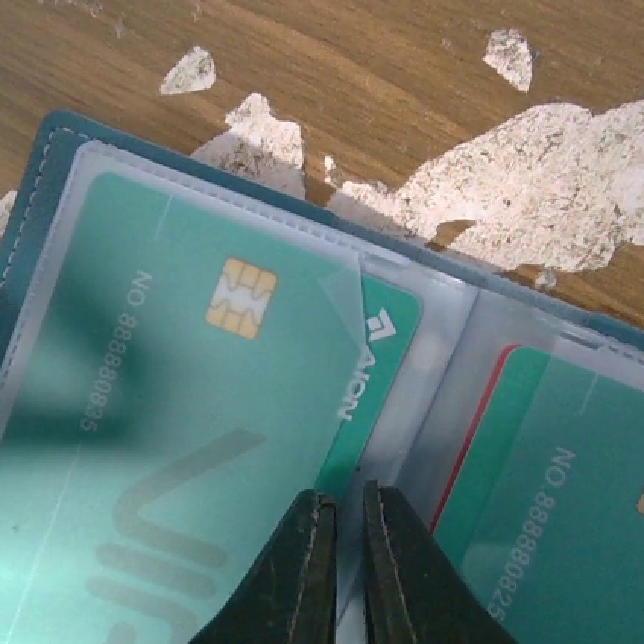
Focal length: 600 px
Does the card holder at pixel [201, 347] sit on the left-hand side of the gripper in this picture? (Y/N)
Y
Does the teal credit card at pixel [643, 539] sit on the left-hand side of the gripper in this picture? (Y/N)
N
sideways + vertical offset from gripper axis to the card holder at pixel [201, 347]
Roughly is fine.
left 2 cm and up 3 cm
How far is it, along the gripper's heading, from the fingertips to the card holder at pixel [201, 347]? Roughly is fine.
1 cm
